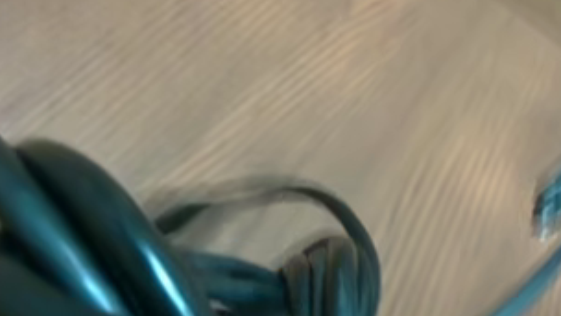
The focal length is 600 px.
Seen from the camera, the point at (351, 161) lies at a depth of 0.547 metres.
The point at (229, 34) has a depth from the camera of 0.597 metres.
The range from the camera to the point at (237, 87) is 0.557 metres.
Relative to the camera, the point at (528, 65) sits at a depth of 0.757 metres.
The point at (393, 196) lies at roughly 0.539 metres from the camera.
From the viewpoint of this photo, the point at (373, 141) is 0.575 metres away.
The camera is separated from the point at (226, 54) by 0.578 metres.
